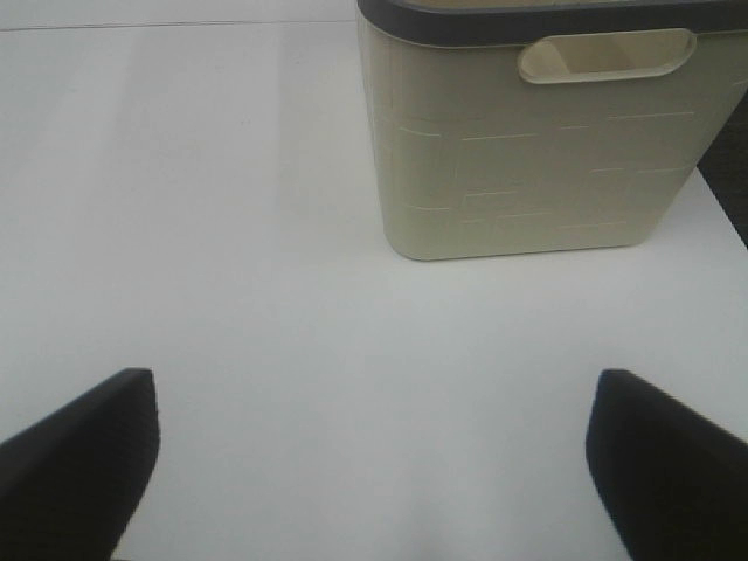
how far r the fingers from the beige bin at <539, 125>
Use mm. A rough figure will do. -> 266 millimetres.
